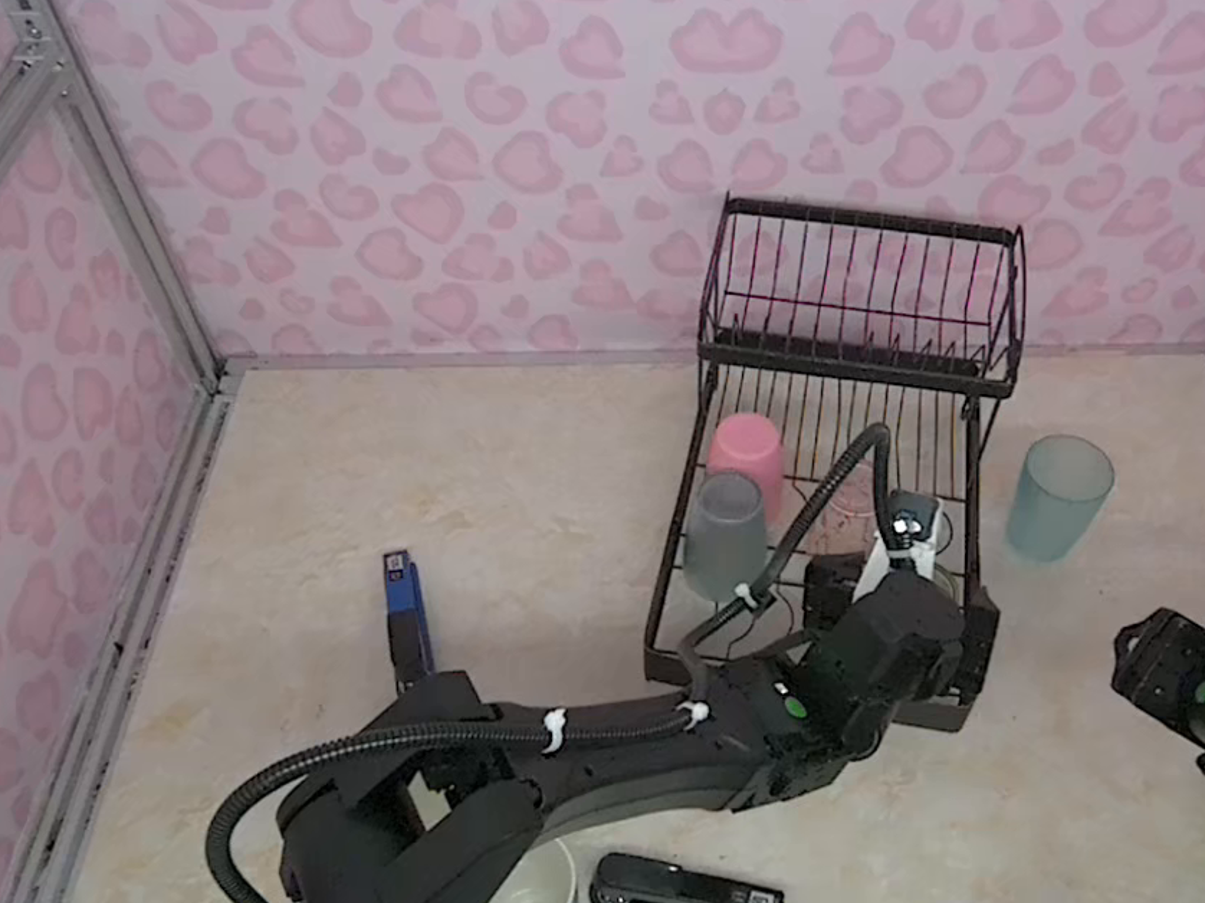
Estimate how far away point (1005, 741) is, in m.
0.938
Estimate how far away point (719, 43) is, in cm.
98.6
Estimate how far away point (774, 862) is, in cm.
87.0
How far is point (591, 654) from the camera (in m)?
0.991
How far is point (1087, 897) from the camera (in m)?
0.854
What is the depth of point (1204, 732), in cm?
66.3
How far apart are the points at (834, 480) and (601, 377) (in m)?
0.640
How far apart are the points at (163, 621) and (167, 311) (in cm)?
35.8
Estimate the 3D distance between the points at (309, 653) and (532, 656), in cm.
20.7
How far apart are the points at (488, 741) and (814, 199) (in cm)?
73.7
